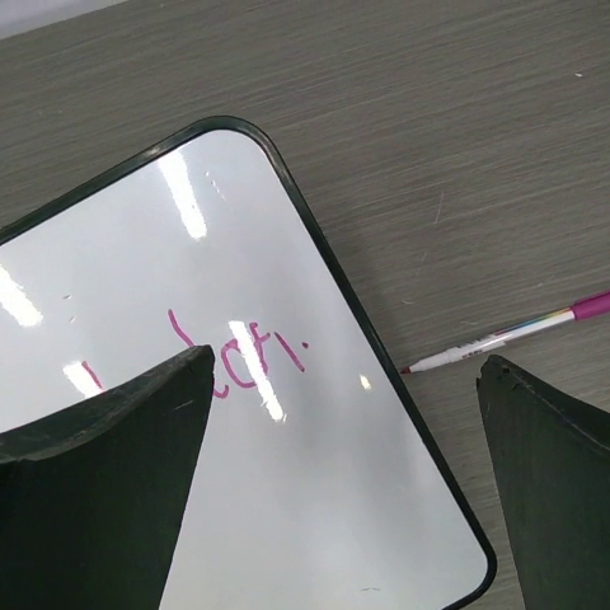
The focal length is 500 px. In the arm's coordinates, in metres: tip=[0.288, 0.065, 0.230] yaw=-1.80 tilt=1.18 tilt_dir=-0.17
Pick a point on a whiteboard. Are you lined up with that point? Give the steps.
Whiteboard: pixel (327, 502)
Going straight down, the gripper lands at: (380, 403)
Gap right in the picture: about -0.032 m
Gap up in the picture: about -0.049 m
Picture right, in the arm's axes = (cos(yaw), sin(yaw)) = (cos(-1.80), sin(-1.80)) = (-0.227, -0.974)
Picture up, in the arm's axes = (-sin(yaw), cos(yaw)) = (0.974, -0.227)
Move = gap right * picture right + gap up * picture up = -0.032 * (-0.227, -0.974) + (-0.049) * (0.974, -0.227) = (-0.040, 0.042) m
New position = tip + move = (0.288, 0.065) + (-0.040, 0.042) = (0.248, 0.107) m
Length of the move = sqrt((-0.040)^2 + 0.042^2) = 0.058 m
Lined up (within 0.02 m)? 0.058 >= 0.02, so no
